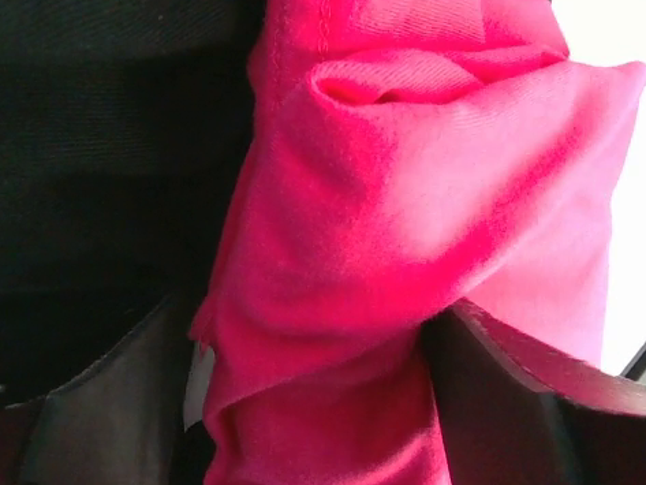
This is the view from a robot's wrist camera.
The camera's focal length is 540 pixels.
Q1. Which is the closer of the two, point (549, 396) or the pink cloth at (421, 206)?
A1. Point (549, 396) is in front.

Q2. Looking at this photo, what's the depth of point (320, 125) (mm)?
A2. About 93 mm from the camera.

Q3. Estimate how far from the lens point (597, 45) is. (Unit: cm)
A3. Roughly 28.7 cm.

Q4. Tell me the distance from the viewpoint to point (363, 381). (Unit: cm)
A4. Depth: 12.4 cm.

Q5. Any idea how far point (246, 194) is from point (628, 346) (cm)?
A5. 46.7 cm

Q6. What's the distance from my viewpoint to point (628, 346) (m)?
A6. It's roughly 0.467 m from the lens.

